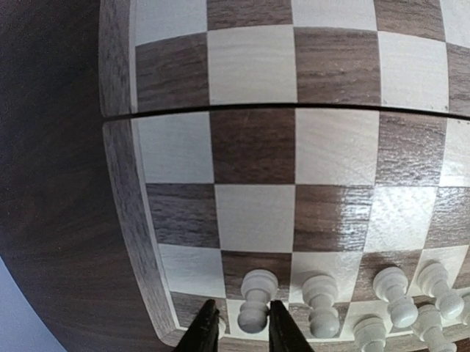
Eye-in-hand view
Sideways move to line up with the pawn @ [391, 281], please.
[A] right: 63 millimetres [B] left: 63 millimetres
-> A
